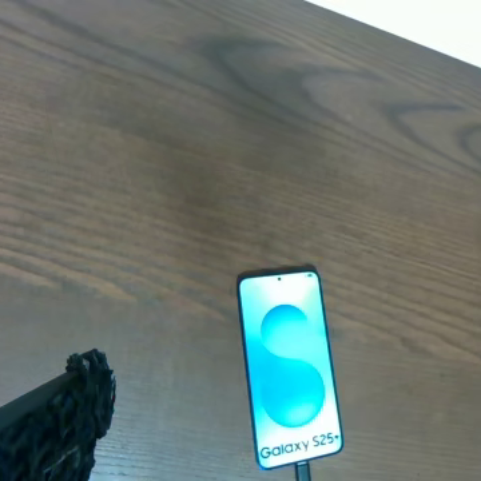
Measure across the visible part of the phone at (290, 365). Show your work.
Real size ≈ 7.2 cm
Edges: (248, 371), (330, 360)
Apparent size = √((330 - 248)² + (371 - 360)²) = 83 px
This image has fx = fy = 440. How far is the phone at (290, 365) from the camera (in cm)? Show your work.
Distance from the camera = focal length · real size / apparent size = 440 · 7.2 / 83 = 38.2 cm
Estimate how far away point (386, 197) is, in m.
0.446
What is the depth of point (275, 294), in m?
0.379
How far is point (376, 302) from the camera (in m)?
0.416
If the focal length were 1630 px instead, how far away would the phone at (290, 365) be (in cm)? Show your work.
Distance from the camera = focal length · real size / apparent size = 1630 · 7.2 / 83 = 141.4 cm
